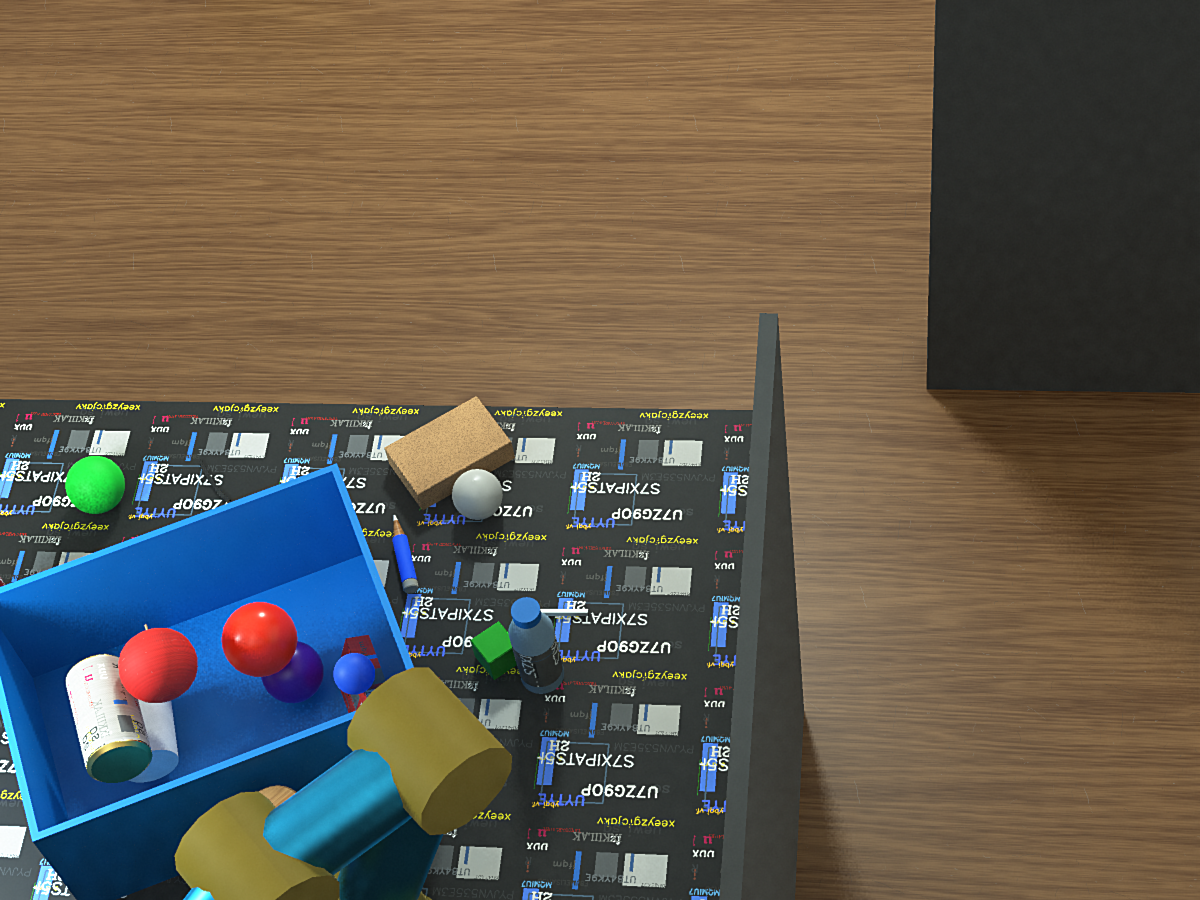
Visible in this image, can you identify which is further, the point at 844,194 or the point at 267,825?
the point at 844,194

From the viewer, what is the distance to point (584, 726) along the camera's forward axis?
2310 millimetres

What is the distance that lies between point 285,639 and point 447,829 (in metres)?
0.388

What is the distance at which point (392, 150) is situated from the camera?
383.8cm

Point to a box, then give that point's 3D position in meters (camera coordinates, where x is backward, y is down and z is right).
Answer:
[448,451], at (-2.490, 0.002, -0.172)

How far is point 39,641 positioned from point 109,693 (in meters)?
0.189

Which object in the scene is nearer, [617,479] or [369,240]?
[617,479]

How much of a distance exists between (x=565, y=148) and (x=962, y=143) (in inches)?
39.74

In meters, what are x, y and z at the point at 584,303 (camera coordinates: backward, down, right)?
(-3.597, -0.240, -0.025)

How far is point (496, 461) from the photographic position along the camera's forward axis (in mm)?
2501

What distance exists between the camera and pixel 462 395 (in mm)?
3516

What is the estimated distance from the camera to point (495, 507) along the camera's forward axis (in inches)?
96.31

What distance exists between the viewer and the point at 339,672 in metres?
2.247

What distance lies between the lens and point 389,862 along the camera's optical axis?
1991 mm

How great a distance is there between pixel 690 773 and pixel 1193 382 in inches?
55.74

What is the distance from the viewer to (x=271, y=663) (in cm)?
226.7

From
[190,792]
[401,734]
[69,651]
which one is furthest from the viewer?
[69,651]

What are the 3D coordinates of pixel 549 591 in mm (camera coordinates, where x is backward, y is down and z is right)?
(-2410, 155, -55)
